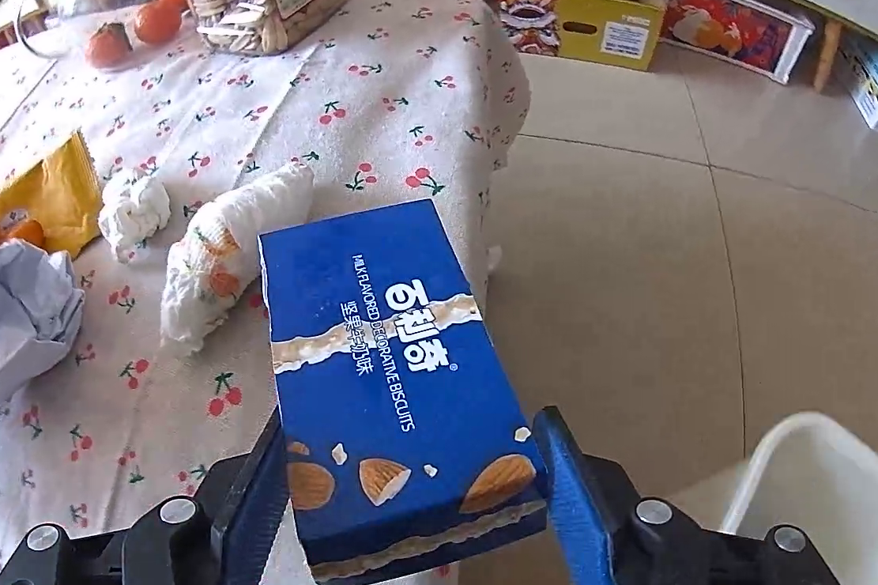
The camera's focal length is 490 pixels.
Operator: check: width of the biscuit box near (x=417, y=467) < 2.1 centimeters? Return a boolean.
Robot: false
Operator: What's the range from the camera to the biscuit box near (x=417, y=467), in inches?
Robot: I'd estimate 3.9 inches.
